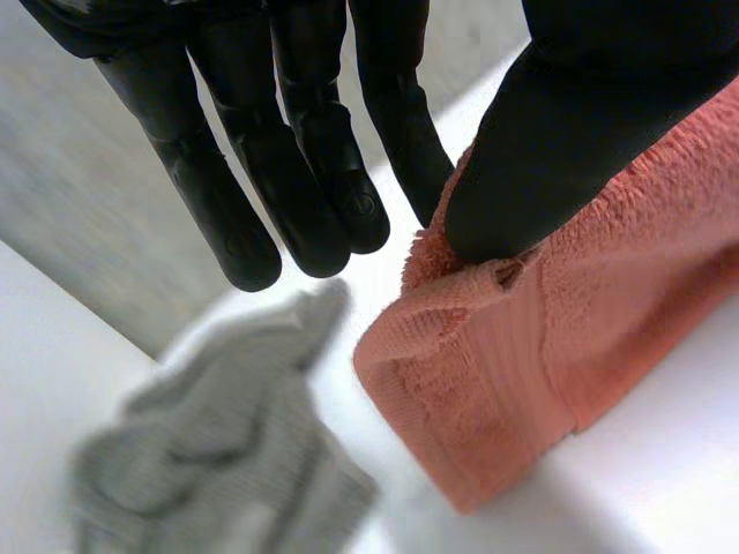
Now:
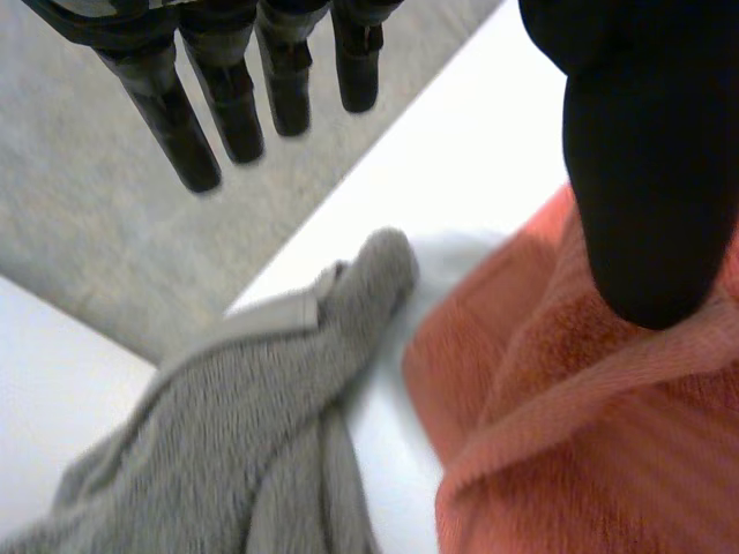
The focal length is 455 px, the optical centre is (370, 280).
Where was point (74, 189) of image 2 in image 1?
[106, 213]
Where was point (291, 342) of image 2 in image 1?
[283, 332]
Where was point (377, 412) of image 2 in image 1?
[322, 370]
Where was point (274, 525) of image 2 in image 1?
[279, 403]
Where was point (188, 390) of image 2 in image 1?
[228, 351]
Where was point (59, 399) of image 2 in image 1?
[86, 365]
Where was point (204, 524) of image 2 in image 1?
[244, 405]
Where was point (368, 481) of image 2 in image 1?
[316, 398]
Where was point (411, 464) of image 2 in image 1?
[337, 389]
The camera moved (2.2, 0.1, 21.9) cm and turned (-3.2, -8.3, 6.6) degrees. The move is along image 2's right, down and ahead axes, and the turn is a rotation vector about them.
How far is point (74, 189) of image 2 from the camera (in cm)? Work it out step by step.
Match in image 1: (106, 213)
Lens distortion: small
Corrected for the turn = (106, 213) rotated by (3.2, 8.3, -6.6) degrees = (179, 218)
Parallax in x = 179 − 74 = 105 px
Pixels from centre = 179 − 370 = -191 px
Depth = (focal length × move right − pixels from centre × move ahead) ÷ parallax = (455 × 2.2 − (-191) × 21.9) ÷ 105 = (1001 − (-4182.9)) ÷ 105 = 5183.9 ÷ 105 = 49.4 cm
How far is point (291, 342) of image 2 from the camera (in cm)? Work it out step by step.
Match in image 1: (283, 332)
Lens distortion: small
Corrected for the turn = (283, 332) rotated by (3.2, 8.3, -6.6) degrees = (355, 311)
Parallax in x = 355 − 291 = 64 px
Pixels from centre = 355 − 370 = -15 px
Depth = (focal length × move right − pixels from centre × move ahead) ÷ parallax = (455 × 2.2 − (-15) × 21.9) ÷ 64 = (1001 − (-328.5)) ÷ 64 = 1329.5 ÷ 64 = 20.8 cm
